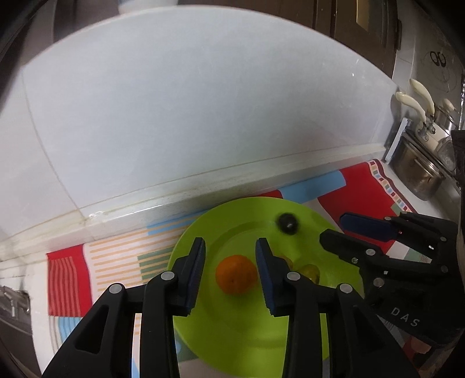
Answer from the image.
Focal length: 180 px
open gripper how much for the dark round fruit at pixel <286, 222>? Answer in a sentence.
To fit around the dark round fruit at pixel <286, 222>, the fingers should spread 0.027 meters.
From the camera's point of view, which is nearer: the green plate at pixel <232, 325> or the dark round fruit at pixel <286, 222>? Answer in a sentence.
Of the dark round fruit at pixel <286, 222> and the green plate at pixel <232, 325>, the one nearer the lens is the green plate.
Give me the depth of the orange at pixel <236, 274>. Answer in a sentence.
The z-distance from the camera to the orange at pixel <236, 274> is 0.150 meters.
